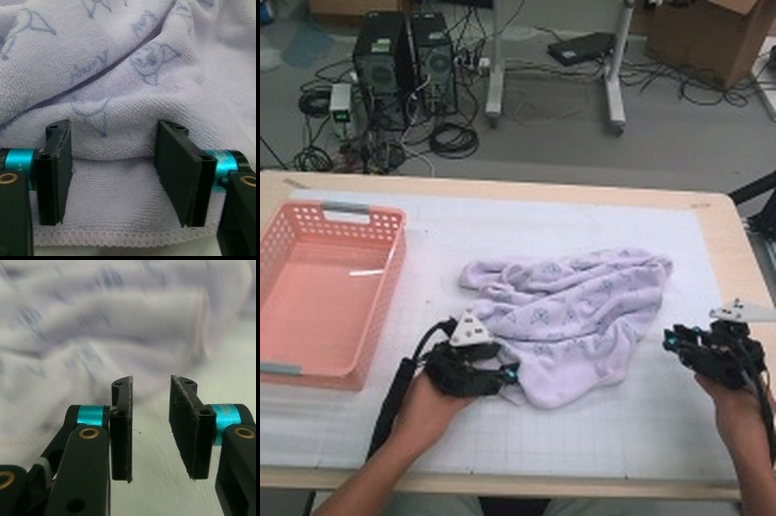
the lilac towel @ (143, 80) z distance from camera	12.0 centimetres
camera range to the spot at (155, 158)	11.0 centimetres
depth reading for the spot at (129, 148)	10.4 centimetres
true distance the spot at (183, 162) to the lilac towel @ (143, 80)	5.4 centimetres
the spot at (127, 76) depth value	11.8 centimetres
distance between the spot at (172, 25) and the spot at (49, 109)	9.6 centimetres
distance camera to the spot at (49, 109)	9.5 centimetres
